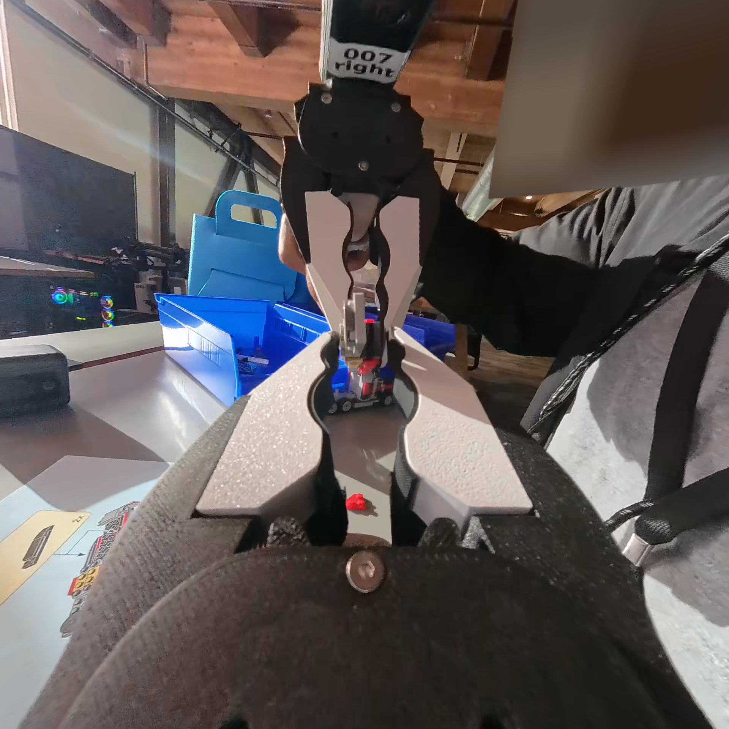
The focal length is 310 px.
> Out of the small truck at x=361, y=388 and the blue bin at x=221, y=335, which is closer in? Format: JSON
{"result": "small truck"}
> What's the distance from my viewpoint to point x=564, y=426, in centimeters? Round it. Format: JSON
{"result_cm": 26}
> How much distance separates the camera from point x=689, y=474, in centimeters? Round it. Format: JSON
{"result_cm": 15}
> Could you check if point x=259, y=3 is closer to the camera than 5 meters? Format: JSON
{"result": true}
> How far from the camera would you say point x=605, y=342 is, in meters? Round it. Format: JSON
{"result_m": 0.23}
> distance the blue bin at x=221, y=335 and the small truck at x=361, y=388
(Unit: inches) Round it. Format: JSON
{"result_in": 10}
